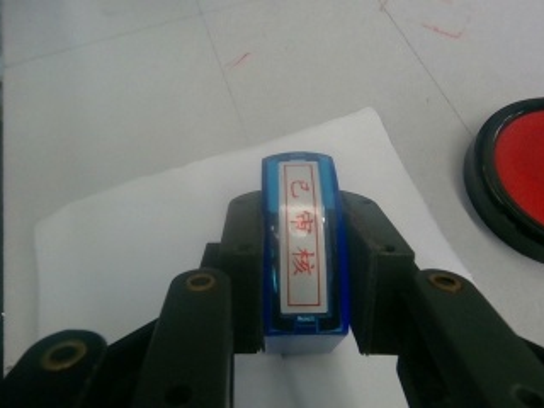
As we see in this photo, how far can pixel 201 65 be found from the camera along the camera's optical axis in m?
0.18

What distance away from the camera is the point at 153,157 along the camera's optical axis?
16.1cm

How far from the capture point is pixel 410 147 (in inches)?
6.22

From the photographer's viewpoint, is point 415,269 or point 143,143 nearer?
point 415,269

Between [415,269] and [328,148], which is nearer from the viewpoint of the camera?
[415,269]

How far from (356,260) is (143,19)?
184mm

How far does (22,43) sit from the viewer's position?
0.19m

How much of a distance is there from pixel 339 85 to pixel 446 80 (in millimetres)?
50

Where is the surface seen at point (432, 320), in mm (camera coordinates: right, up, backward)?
(27, -19, -62)

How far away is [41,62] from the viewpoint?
0.617 feet

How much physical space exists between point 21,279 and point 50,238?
1.8 centimetres

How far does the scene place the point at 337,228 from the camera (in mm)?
88

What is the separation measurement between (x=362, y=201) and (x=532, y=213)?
75mm

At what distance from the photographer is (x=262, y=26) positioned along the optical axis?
0.19m

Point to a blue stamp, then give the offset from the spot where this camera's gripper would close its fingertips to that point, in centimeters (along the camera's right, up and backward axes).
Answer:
[306,247], offset (0.1, -0.4, 2.7)

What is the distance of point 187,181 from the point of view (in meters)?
0.15

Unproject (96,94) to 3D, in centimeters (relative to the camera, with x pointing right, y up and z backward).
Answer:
(-8.6, 5.3, -17.8)

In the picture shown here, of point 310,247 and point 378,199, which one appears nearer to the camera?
point 310,247
